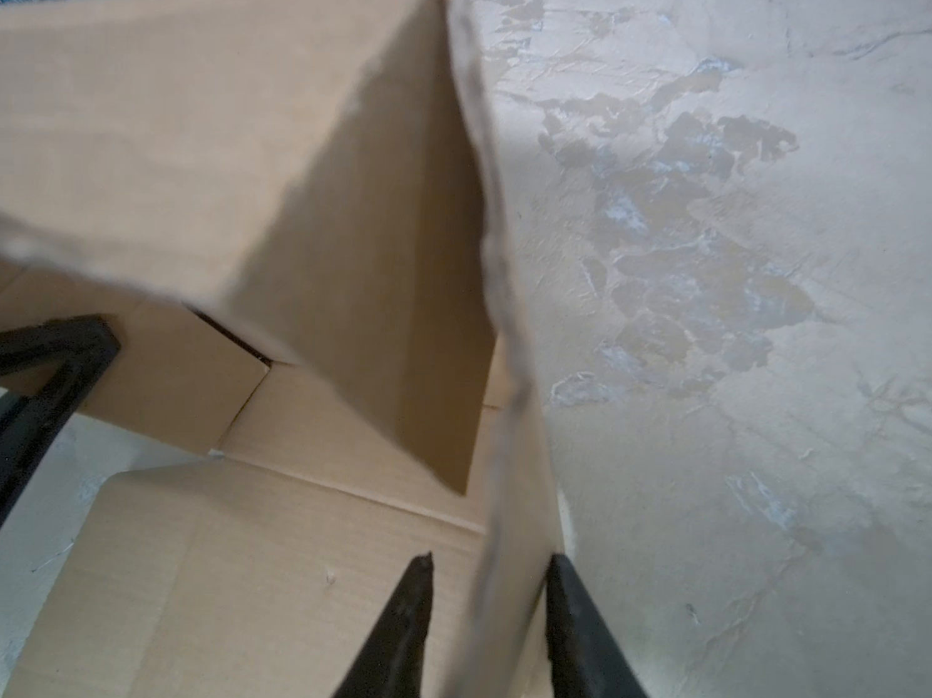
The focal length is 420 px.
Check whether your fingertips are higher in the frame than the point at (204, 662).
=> yes
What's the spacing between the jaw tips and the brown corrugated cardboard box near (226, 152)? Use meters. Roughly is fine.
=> 0.09
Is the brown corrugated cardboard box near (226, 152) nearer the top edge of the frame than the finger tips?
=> yes
